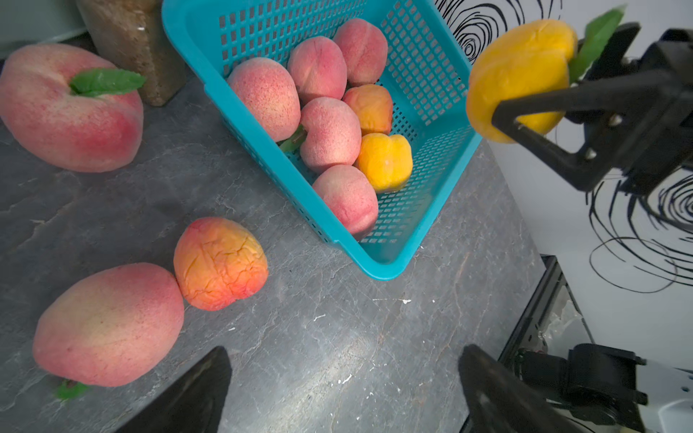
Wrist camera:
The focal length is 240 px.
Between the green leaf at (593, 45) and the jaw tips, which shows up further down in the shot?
In the shot, the jaw tips appear further down.

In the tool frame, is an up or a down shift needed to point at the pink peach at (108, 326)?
In the end effector's frame, pointing straight at the pink peach at (108, 326) requires the gripper to move down.

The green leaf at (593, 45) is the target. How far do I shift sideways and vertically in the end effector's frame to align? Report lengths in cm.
It's 15.9 cm to the right and 11.1 cm up in the gripper's frame.

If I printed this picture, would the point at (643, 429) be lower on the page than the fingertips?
Yes.

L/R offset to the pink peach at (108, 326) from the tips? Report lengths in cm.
Estimate: 13.9 cm to the left.

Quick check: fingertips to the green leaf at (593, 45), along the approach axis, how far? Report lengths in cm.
About 12.2 cm.

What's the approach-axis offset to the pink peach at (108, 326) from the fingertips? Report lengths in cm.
3.9 cm from the fingertips.

